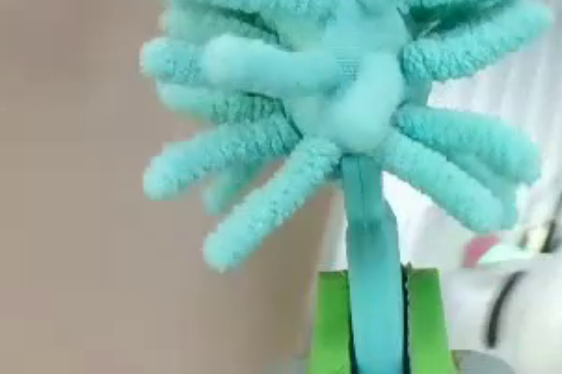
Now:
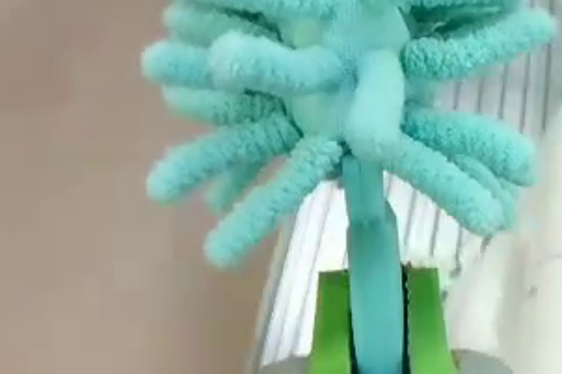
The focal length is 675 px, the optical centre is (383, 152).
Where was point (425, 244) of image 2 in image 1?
hidden
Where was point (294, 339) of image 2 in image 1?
hidden
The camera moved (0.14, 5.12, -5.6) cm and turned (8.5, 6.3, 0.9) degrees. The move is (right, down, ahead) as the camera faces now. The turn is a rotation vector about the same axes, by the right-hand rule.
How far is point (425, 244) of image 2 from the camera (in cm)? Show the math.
Same point in image 1: hidden, so can't triangulate
Estimated depth: about 68.1 cm
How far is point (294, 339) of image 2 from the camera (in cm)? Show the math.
Same point in image 1: hidden, so can't triangulate
Estimated depth: about 49.7 cm
